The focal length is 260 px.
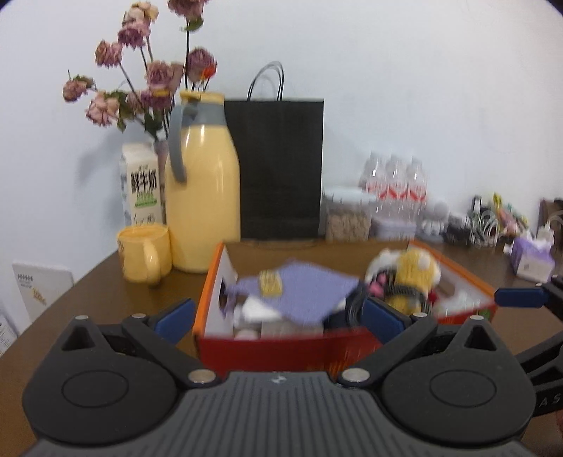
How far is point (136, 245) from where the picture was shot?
1.208 feet

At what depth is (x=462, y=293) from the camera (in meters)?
0.26

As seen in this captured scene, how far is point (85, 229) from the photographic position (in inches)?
26.15

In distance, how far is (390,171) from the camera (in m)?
0.64

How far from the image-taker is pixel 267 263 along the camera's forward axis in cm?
41.0

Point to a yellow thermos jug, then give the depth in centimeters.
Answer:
(200, 197), 41.0 centimeters

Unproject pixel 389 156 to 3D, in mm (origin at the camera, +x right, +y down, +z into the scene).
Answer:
(298, -213, 651)

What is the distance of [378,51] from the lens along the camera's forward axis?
56.0cm

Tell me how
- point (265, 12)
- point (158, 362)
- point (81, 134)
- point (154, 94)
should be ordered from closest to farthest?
point (158, 362) < point (154, 94) < point (265, 12) < point (81, 134)

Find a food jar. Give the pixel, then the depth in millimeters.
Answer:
(348, 218), 558 millimeters

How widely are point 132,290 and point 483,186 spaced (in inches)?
39.64

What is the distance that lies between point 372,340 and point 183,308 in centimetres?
15.6

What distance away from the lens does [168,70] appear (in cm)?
37.9

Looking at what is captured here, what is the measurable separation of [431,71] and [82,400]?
900 millimetres

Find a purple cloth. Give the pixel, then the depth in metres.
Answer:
[299, 291], 0.278 metres

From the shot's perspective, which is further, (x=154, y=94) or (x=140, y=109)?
(x=140, y=109)

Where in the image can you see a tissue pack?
(531,256)

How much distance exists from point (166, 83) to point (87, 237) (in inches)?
22.37

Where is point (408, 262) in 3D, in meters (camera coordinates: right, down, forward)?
(0.159, 0.034, 0.297)

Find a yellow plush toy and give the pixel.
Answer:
[412, 277]

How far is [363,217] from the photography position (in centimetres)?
55.7

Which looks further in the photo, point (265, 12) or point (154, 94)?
point (265, 12)
